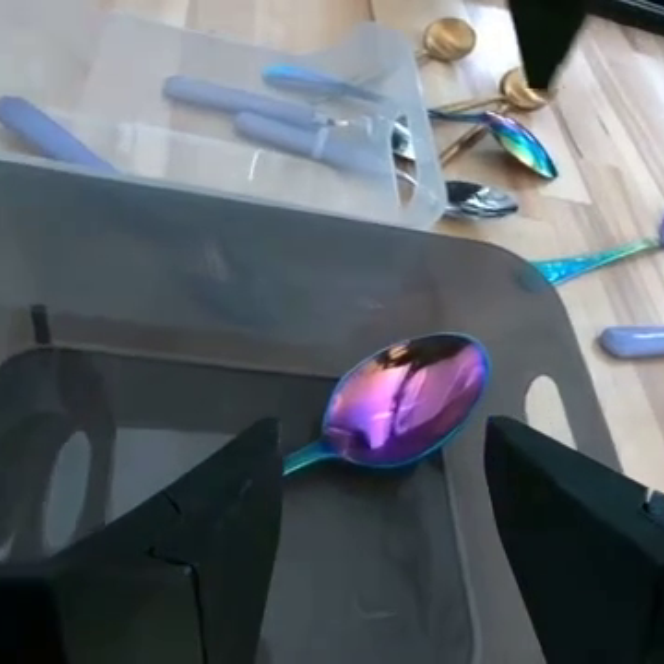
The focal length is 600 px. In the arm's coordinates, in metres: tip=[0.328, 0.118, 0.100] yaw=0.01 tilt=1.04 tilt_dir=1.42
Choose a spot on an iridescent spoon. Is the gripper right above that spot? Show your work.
Iridescent spoon: at (408, 399)
Spot straight below the gripper: (276, 595)
Gap right in the picture ≈ 0.034 m
Gap up in the picture ≈ 0.056 m
Picture right, in the arm's axes = (cos(yaw), sin(yaw)) = (cos(0.01), sin(0.01)) = (1.000, 0.010)
Picture up, in the arm's axes = (-sin(yaw), cos(yaw)) = (-0.010, 1.000)
Move = gap right · picture right + gap up · picture up = 0.034 · (1.000, 0.010) + 0.056 · (-0.010, 1.000) = (0.033, 0.056) m
New position = tip + move = (0.328, 0.118) + (0.033, 0.056) = (0.361, 0.174) m
Length of the move = √(0.033² + 0.056²) = 0.065 m
Lined up (within 0.02 m)? 0.065 ≥ 0.02, so no
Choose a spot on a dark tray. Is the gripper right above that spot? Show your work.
Dark tray: at (28, 220)
Spot straight below the gripper: (276, 595)
Gap right in the picture ≈ -0.093 m
Gap up in the picture ≈ 0.083 m
Picture right, in the arm's axes = (cos(yaw), sin(yaw)) = (cos(0.01), sin(0.01)) = (1.000, 0.010)
Picture up, in the arm's axes = (-sin(yaw), cos(yaw)) = (-0.010, 1.000)
Move = gap right · picture right + gap up · picture up = -0.093 · (1.000, 0.010) + 0.083 · (-0.010, 1.000) = (-0.094, 0.082) m
New position = tip + move = (0.328, 0.118) + (-0.094, 0.082) = (0.234, 0.200) m
Length of the move = √((-0.094)² + 0.082²) = 0.125 m
Lined up (within 0.02 m)? 0.125 ≥ 0.02, so no
